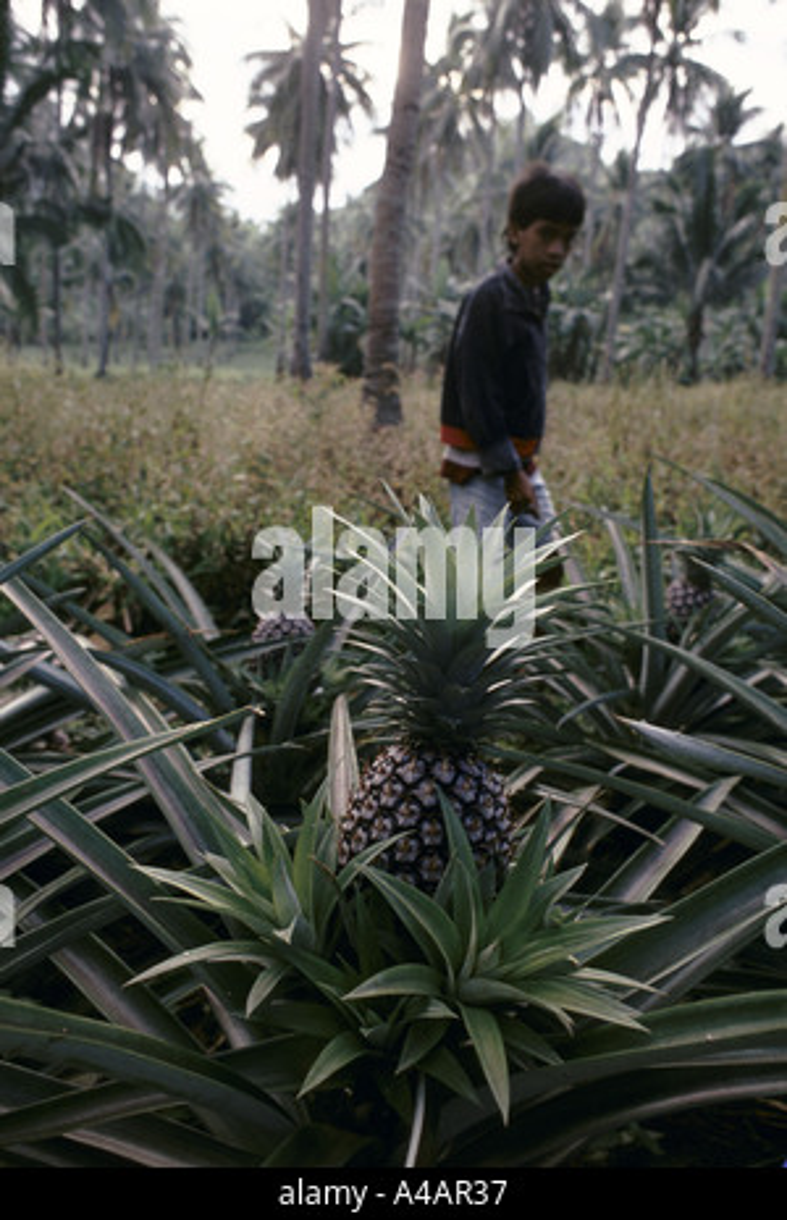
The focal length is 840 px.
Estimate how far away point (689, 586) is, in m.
2.445
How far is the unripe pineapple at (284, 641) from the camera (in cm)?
207.2
